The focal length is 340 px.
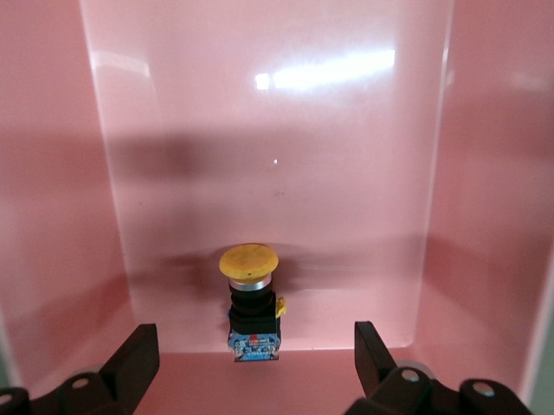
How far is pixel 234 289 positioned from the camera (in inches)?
8.52

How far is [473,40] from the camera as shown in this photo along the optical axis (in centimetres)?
17.4

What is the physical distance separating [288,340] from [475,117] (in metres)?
0.20

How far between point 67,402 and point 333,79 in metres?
0.20

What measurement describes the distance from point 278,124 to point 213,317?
0.497ft

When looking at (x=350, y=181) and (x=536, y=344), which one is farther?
(x=350, y=181)

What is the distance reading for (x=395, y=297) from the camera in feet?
0.82

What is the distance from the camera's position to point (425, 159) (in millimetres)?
219

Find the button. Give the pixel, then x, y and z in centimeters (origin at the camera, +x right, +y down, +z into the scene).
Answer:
(250, 303), at (-1.9, 6.1, 21.8)

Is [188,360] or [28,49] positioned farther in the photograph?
[188,360]

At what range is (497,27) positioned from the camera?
0.16 m

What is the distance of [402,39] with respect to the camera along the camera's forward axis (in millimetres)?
198

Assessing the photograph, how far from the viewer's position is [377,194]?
22.6 centimetres

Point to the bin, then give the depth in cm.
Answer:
(53, 216), 17.9 cm

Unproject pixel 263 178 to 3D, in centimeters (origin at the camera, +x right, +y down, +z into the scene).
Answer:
(-1.0, -2.0, 22.3)

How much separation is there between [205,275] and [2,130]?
14.5 cm

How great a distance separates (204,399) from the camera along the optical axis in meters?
0.23

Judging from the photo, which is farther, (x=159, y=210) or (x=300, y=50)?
(x=159, y=210)

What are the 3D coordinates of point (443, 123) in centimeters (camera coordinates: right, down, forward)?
(10.2, -5.3, 20.6)
